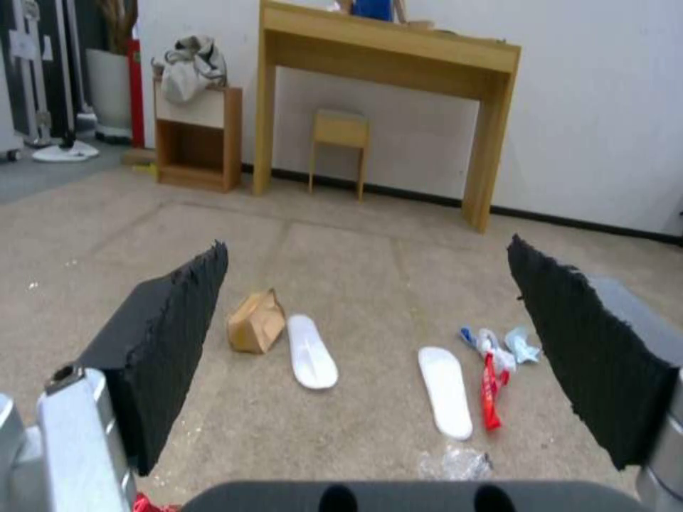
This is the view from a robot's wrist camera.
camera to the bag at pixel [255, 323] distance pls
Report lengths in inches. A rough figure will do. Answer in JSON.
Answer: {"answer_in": 35}
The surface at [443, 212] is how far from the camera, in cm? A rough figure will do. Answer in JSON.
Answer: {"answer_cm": 225}
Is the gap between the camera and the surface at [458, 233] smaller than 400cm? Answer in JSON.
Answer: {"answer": true}
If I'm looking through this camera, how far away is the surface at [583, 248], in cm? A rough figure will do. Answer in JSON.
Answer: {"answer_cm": 206}
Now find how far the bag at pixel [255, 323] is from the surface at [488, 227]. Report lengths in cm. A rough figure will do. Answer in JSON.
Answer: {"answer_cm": 169}
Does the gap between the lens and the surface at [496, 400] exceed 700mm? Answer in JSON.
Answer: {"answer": true}
